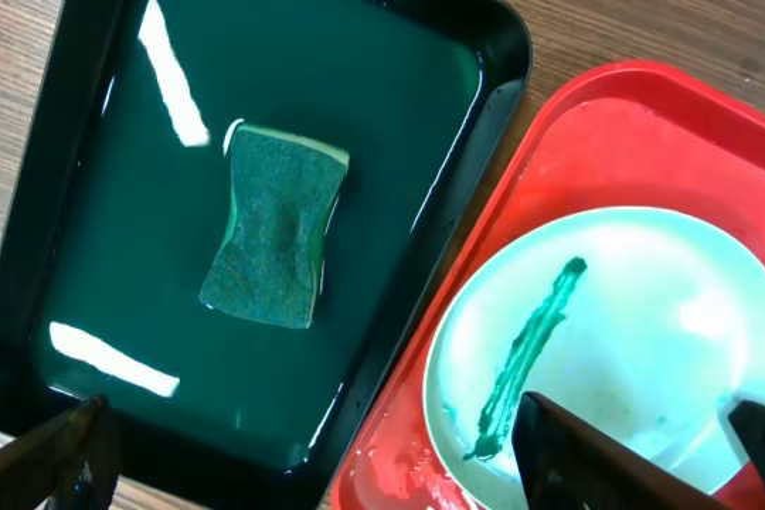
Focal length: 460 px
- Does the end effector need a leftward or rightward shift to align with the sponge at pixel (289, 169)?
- left
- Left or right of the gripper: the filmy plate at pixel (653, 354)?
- right
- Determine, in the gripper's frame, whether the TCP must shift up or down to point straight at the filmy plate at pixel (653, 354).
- down
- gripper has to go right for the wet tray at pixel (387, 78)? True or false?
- true
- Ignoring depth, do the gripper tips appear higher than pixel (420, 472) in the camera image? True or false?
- true
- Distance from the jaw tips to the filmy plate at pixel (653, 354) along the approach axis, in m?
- roughly 0.130 m
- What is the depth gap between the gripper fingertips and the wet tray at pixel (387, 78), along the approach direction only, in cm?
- roughly 16.9 cm
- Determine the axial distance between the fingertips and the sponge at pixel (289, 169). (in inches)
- roughly 5.2 in
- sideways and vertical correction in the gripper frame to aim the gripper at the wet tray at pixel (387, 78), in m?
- right 0.035 m, up 0.051 m
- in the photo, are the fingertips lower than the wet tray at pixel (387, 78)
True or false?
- true
